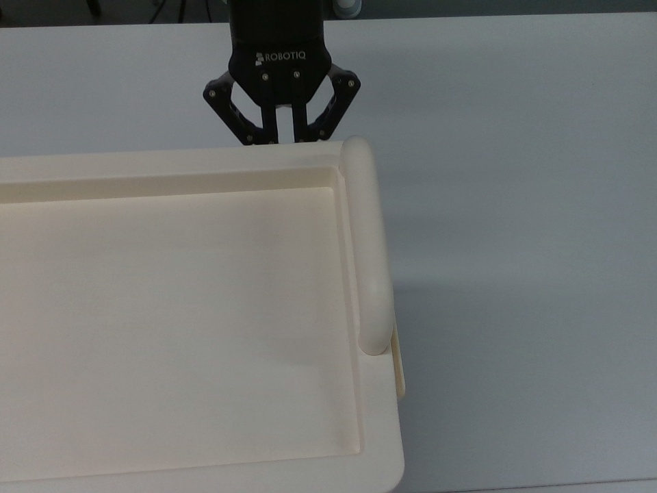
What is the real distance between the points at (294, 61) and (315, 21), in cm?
3.7
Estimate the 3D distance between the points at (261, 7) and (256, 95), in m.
0.074
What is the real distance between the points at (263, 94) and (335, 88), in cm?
5.9
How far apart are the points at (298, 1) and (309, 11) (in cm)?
1.3
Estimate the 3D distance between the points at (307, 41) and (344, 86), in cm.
5.1
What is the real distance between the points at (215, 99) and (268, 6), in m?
0.090
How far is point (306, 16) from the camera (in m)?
0.458
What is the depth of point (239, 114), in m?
0.524
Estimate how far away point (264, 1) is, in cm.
44.6
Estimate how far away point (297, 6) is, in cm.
45.1
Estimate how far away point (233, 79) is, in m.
0.500
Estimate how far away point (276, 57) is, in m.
0.488
